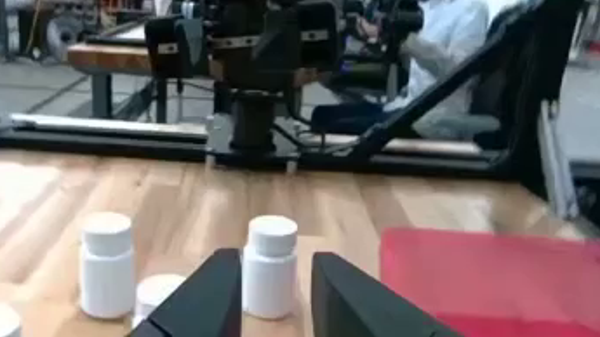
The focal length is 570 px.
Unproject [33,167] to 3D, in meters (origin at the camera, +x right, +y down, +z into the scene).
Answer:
(-0.333, -0.001, 0.670)

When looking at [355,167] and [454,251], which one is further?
[355,167]

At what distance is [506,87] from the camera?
2.599 ft

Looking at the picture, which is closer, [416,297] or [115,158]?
[416,297]

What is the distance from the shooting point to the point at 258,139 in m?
0.75

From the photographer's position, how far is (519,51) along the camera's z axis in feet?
2.47

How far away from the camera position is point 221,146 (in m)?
0.75

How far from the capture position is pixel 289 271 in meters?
0.41

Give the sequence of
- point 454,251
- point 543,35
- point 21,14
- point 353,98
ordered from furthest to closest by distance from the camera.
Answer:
point 21,14, point 353,98, point 543,35, point 454,251

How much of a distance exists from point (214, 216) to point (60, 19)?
4.63 meters

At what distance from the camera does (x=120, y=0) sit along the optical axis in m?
4.56

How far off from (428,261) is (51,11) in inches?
191.63

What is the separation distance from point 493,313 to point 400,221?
18.5 centimetres

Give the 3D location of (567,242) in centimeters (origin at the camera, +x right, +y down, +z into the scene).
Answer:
(20.2, 5.7, 45.3)

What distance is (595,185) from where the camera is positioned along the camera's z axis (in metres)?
0.79

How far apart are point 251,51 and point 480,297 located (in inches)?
11.99

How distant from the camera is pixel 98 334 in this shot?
380 mm

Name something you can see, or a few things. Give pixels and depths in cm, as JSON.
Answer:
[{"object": "table", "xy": [46, 240], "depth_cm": 49.8}]
